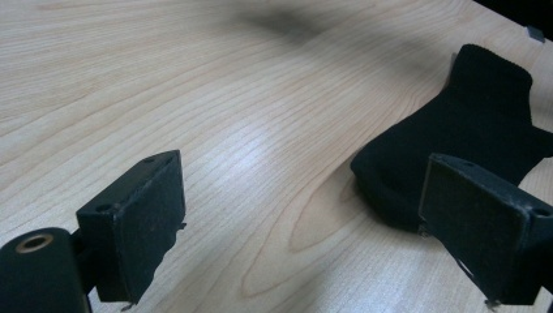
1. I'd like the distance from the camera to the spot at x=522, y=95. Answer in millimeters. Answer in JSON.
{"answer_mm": 262}
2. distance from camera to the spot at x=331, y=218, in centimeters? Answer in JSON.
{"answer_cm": 14.0}
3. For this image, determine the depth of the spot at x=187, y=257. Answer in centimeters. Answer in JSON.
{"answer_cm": 11.4}
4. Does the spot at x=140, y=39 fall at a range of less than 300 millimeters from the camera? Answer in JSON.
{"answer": true}
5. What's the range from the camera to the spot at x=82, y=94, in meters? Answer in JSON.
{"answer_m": 0.153}
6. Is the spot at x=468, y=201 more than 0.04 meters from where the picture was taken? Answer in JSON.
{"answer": true}
